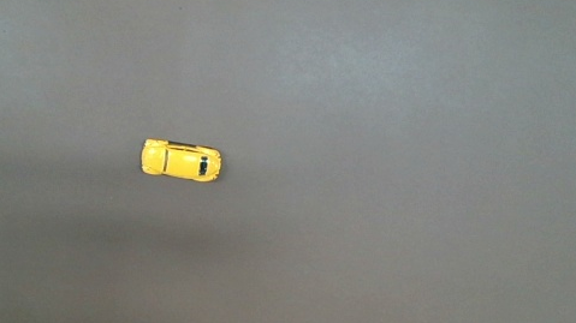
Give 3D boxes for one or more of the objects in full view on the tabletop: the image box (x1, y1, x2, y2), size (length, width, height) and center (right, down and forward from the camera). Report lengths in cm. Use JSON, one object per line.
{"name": "yellow toy car", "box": [141, 139, 221, 183], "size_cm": [10.3, 4.5, 4.4], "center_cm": [-14.1, -0.3, 61.7]}

